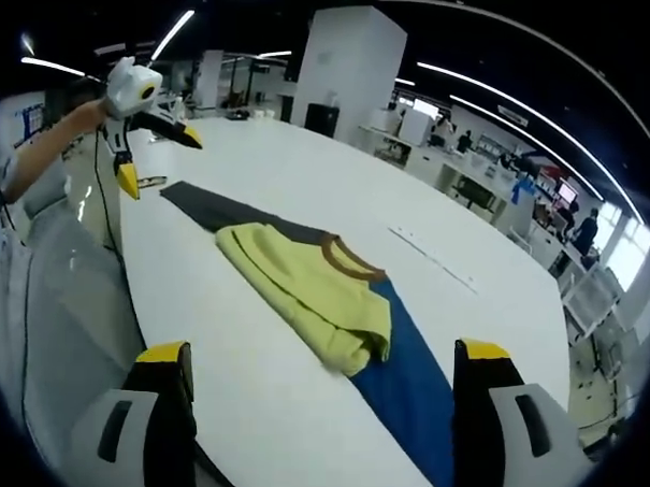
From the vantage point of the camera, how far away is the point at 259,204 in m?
0.529

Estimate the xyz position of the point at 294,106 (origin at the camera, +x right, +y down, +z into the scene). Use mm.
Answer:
(-447, -2056, 2963)

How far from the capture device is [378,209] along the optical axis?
65.1 centimetres

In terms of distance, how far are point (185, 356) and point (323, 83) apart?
3316 mm

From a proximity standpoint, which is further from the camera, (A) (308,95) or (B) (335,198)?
(A) (308,95)

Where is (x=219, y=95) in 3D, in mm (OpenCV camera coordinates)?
(-2761, -3925, 4590)

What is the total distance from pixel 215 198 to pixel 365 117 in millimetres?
2865

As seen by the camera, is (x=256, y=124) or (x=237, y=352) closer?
(x=237, y=352)

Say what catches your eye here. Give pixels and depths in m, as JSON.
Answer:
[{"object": "thin pale strip", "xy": [438, 257], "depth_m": 0.520}, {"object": "garment", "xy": [311, 290], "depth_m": 0.352}, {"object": "white pillar", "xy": [354, 63], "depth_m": 2.213}]

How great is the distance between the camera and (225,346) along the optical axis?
0.246 meters

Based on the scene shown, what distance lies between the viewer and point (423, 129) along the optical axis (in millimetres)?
2054

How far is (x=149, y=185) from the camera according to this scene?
19.44 inches

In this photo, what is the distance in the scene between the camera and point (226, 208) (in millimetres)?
486

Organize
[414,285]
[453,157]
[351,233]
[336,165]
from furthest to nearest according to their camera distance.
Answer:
1. [453,157]
2. [336,165]
3. [351,233]
4. [414,285]

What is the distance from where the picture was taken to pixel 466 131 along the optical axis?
496.1cm

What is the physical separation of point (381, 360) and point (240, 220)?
379mm

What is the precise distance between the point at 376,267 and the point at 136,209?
1.880ft

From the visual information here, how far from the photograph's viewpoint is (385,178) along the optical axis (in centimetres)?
89.9
